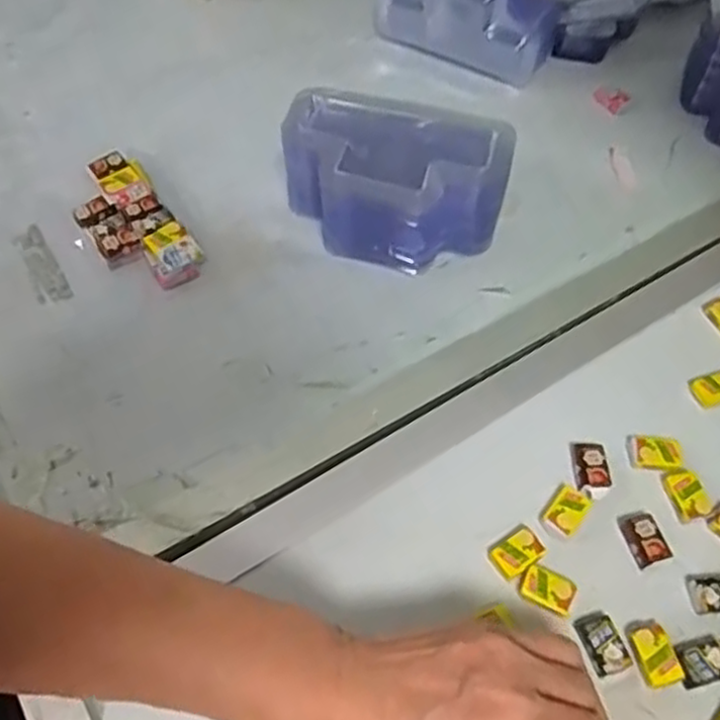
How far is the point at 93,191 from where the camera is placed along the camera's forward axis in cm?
49.8

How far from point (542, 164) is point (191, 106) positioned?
0.268m

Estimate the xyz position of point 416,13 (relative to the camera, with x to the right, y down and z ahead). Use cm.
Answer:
(4.5, -27.5, 58.6)

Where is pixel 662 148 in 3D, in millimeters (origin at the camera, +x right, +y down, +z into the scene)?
(232, -162, 564)

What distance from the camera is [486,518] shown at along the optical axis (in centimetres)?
38.6

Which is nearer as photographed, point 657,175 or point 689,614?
point 689,614

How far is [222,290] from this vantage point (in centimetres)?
47.2

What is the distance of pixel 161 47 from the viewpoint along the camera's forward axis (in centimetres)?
60.5

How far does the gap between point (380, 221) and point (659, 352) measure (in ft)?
0.618

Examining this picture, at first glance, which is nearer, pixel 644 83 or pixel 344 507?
pixel 344 507

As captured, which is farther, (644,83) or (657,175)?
(644,83)

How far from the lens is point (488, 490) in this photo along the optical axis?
396mm

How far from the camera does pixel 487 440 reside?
414 mm

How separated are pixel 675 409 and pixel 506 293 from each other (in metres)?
0.123

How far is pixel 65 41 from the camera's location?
2.044ft

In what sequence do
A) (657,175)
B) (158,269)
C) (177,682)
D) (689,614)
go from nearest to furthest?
1. (177,682)
2. (689,614)
3. (158,269)
4. (657,175)

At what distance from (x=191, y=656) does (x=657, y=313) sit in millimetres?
347

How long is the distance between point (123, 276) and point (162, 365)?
7.1 centimetres

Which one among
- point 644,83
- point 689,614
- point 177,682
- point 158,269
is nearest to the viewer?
point 177,682

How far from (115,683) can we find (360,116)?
1.150ft

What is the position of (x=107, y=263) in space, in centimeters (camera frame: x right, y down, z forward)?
(-16.1, -6.2, 47.0)

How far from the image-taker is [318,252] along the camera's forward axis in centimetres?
48.7

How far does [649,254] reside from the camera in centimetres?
49.9
